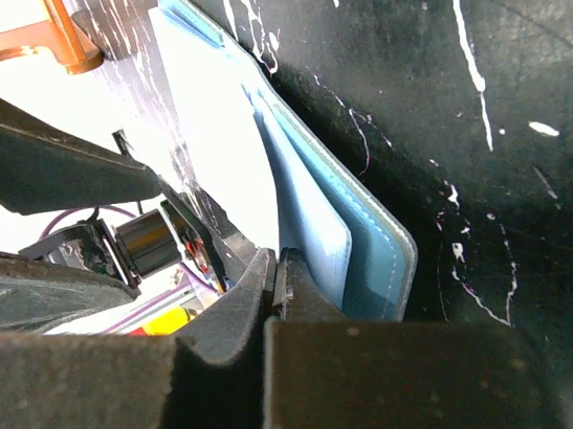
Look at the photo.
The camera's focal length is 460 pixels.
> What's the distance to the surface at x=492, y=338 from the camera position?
I'd estimate 33 mm.
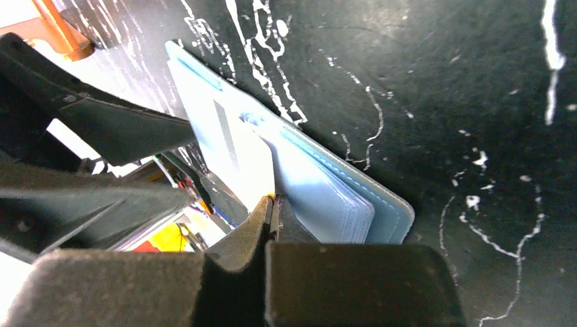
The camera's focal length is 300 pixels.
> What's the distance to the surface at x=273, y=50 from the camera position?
I'd estimate 101 mm.
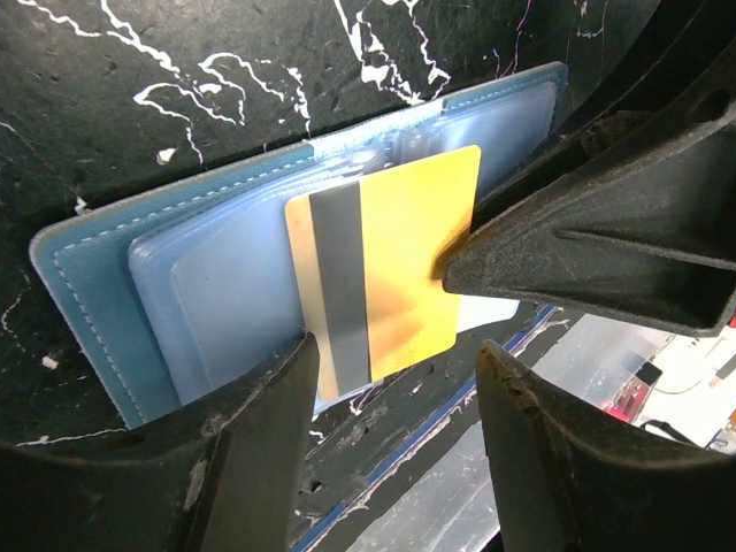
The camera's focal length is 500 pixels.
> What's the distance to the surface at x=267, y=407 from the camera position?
I'd estimate 98 mm.
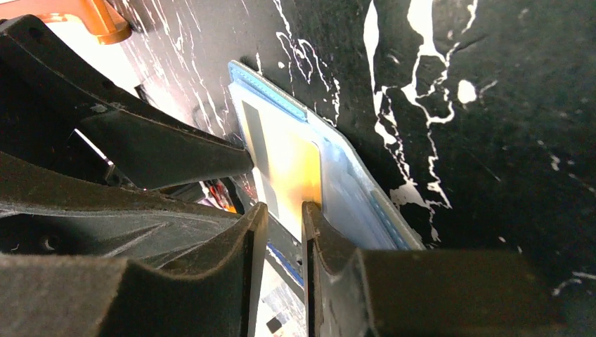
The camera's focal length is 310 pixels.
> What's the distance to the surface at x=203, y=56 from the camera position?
I'd estimate 185 mm.
